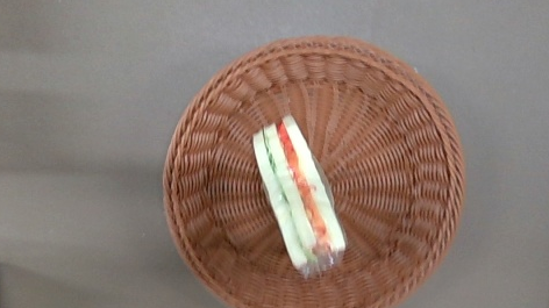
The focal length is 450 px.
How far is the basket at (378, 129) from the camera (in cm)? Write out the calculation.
True size ≈ 28.9 cm
Opposite edges: (164, 183), (463, 183)
Size in the image = 463 - 164 = 299 px
Distance from the camera = focal length × true size / size in the image = 450 × 28.9 / 299 = 43.5 cm
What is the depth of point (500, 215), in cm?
50.4
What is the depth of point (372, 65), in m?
0.408
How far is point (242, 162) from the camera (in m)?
0.472
